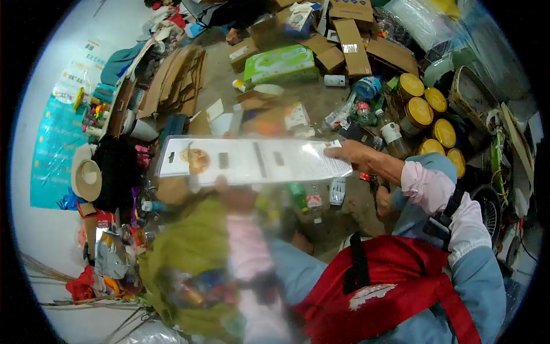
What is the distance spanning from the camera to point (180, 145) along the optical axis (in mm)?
272

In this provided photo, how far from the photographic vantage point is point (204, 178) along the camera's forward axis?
0.28m

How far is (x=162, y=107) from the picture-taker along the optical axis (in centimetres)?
95.7

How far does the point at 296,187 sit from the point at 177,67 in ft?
3.99

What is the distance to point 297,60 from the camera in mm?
753

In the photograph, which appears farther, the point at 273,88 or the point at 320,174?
the point at 273,88

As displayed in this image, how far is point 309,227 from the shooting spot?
2.462 ft

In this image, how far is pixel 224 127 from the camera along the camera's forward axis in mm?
953

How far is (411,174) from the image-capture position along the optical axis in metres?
0.27

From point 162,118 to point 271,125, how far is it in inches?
32.90

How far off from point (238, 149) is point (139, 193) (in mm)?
1177

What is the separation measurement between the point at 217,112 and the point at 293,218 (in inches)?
30.96

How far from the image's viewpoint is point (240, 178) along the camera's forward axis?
29.6cm

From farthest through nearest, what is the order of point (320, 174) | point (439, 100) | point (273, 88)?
point (273, 88), point (439, 100), point (320, 174)

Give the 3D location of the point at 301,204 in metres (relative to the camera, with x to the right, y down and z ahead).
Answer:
(0.088, 0.092, 0.757)

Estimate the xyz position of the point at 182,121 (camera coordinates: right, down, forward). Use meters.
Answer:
(-0.674, -0.423, 1.023)

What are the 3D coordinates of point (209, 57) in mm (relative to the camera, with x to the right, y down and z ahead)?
(-625, -1093, 1148)

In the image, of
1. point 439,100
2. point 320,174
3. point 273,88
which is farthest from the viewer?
point 273,88

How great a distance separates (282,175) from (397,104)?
69.6cm

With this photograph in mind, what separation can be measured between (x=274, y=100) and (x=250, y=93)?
0.15 metres

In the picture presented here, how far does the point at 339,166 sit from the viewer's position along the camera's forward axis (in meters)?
0.37
